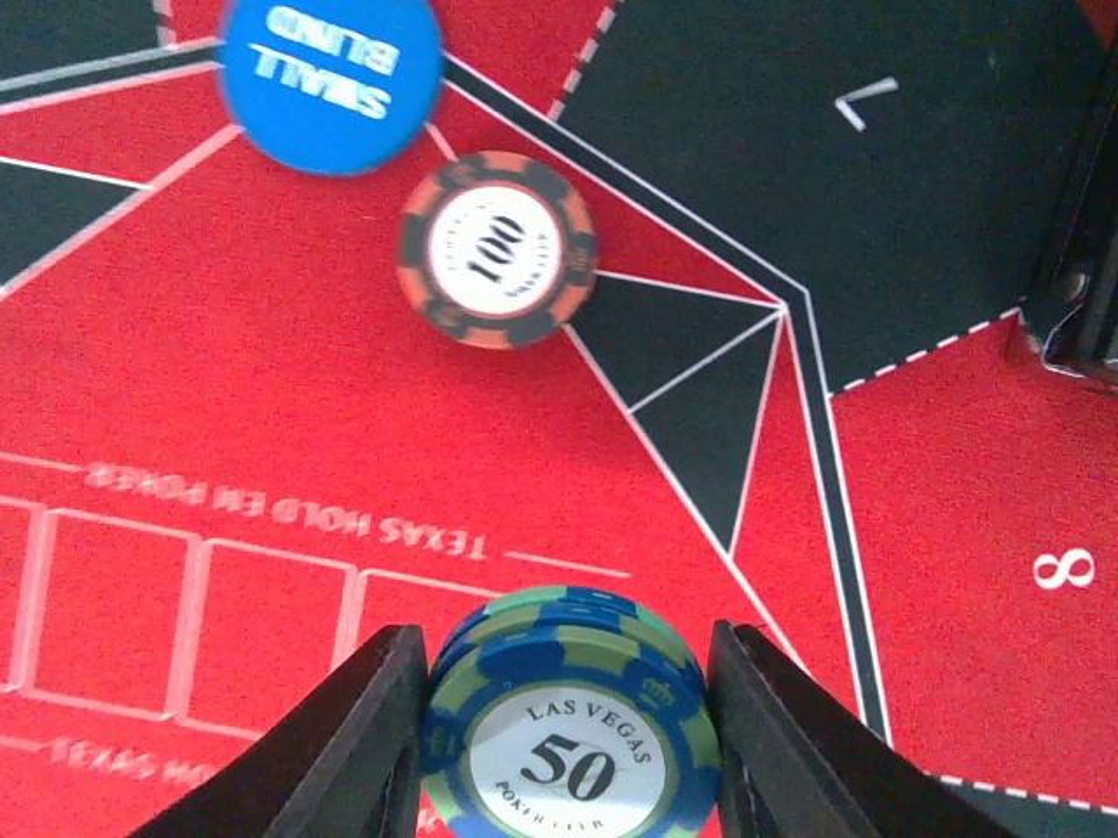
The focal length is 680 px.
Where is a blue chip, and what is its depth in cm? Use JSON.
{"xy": [332, 79], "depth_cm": 14.8}
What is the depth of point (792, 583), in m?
0.16
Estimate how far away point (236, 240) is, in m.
0.15
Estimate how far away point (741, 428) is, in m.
0.15
